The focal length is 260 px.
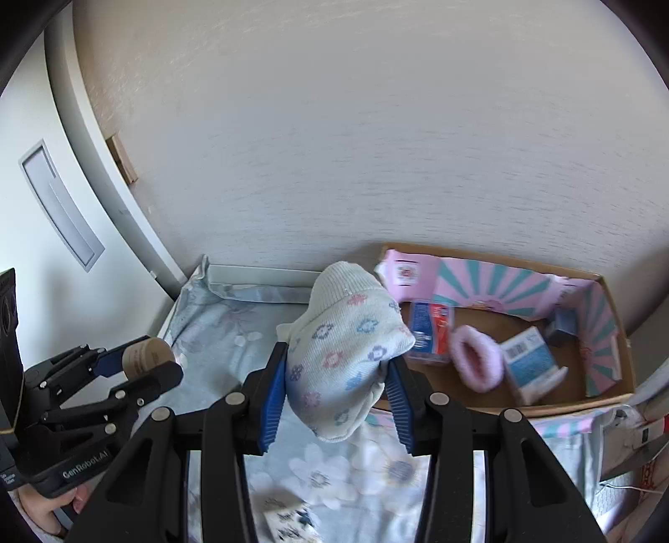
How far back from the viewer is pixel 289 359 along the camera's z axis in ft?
0.360

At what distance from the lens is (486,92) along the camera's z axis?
0.136 metres

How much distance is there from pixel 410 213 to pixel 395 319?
0.163 metres

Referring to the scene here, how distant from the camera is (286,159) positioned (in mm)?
221

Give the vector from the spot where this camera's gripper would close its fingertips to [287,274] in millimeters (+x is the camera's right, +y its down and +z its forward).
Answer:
(-67, -46, 216)

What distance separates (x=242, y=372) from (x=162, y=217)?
24.5 centimetres

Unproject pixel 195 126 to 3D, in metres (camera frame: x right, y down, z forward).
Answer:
(-0.144, -0.160, 0.198)

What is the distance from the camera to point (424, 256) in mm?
263

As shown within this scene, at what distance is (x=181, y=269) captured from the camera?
0.372 metres

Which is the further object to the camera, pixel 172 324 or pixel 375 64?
pixel 172 324

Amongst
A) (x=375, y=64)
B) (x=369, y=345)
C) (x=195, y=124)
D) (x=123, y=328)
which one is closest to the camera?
(x=369, y=345)

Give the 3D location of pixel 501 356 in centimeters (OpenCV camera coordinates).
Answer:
(18.7, 8.4, 23.5)

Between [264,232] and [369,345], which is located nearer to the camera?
[369,345]

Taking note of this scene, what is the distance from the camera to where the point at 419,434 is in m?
0.064

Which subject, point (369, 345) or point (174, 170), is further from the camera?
point (174, 170)

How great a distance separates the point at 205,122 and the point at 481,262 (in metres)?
0.325

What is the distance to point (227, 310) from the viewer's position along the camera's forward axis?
0.343 metres

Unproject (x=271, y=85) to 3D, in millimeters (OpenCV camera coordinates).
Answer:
(-54, -168, 167)

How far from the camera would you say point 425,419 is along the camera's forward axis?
2.71 inches

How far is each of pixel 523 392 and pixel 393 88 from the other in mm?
320

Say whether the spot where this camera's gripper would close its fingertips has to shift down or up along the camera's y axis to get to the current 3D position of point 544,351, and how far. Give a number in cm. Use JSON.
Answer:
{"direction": "down", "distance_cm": 4.8}

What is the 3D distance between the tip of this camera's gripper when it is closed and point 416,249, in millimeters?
175

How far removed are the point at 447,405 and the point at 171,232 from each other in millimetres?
391

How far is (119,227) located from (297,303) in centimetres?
30.3

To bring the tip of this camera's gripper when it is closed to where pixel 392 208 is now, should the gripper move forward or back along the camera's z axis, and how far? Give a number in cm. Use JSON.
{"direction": "forward", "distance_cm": 11.3}

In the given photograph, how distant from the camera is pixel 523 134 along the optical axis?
0.150m

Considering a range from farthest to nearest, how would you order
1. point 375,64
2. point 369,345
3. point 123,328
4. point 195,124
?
point 123,328
point 195,124
point 375,64
point 369,345
